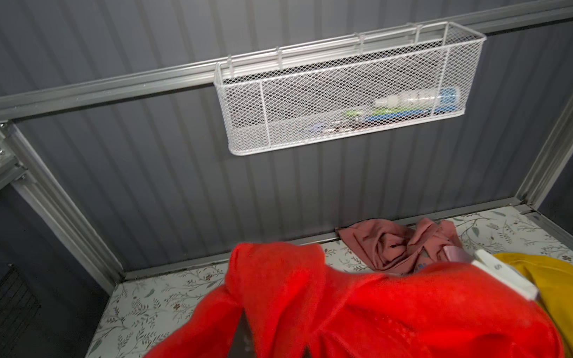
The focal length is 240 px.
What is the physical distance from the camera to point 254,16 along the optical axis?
38.1 centimetres

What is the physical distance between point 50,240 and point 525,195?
1.23 meters

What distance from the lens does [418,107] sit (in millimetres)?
408

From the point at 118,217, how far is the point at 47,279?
0.17m

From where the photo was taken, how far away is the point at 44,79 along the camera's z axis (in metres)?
0.37

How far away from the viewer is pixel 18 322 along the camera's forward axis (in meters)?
0.40

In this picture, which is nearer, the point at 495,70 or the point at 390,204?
the point at 495,70

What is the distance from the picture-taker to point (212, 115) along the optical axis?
1.511 ft

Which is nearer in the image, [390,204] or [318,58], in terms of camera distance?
[318,58]

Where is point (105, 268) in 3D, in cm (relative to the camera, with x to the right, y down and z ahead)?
(-49.7, 22.9, 61.3)

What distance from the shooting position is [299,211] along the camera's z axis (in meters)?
0.65

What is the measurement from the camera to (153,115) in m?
0.44

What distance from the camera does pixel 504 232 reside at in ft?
2.11

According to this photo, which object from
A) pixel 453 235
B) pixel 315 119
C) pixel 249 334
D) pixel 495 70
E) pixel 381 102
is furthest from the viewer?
pixel 453 235

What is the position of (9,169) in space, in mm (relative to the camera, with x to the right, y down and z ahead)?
(-517, -16, 395)

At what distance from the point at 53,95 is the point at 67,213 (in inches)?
10.52

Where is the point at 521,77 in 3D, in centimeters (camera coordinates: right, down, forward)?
(49.2, -20.3, 53.7)

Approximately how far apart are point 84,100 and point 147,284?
0.45 meters

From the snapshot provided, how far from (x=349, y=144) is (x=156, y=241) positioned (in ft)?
1.82

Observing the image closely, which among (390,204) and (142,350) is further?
(390,204)

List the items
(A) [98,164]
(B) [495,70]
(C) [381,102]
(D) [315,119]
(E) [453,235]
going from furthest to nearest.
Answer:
1. (E) [453,235]
2. (B) [495,70]
3. (A) [98,164]
4. (C) [381,102]
5. (D) [315,119]

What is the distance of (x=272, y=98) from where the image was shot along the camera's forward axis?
33.9cm

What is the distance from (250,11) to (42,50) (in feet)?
1.14
